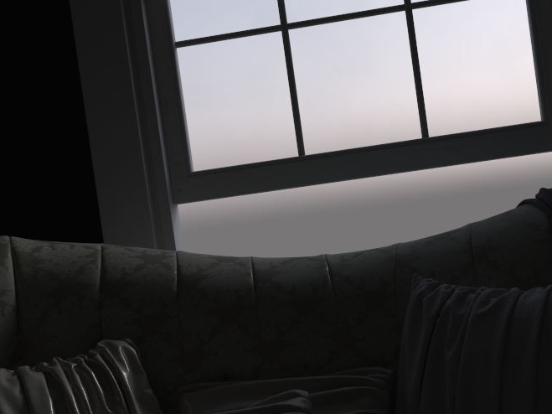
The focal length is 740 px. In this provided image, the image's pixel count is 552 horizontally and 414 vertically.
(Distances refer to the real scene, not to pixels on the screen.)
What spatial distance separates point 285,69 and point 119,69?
22.2 inches

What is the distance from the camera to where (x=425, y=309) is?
1703 millimetres

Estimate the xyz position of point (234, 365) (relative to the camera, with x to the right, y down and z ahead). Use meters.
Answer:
(-0.11, 0.41, 1.91)

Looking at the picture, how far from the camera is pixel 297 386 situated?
179 centimetres

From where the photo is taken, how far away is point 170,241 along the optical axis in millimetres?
2570

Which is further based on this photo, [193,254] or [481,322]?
[193,254]

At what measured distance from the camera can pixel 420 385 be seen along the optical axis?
164 centimetres

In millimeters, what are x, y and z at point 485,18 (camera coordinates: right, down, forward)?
(705, -632, 2494)

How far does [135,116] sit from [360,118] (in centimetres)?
77

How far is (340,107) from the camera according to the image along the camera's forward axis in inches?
101

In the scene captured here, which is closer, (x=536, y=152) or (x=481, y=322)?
(x=481, y=322)

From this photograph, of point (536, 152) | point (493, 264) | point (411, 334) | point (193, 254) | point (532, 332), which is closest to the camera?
point (532, 332)

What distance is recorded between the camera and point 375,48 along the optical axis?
8.36ft

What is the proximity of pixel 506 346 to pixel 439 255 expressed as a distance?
47cm

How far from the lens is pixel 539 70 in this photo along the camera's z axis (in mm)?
2445

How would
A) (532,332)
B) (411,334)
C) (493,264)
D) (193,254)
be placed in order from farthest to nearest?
(193,254), (493,264), (411,334), (532,332)

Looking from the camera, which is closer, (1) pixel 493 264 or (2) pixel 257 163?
(1) pixel 493 264

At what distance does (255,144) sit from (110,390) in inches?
44.1

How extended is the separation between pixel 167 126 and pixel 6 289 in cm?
91

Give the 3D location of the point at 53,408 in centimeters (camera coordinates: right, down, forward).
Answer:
(-49, 45, 166)

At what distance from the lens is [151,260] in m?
2.09

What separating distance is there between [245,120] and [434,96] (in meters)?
0.65

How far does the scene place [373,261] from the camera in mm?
2008
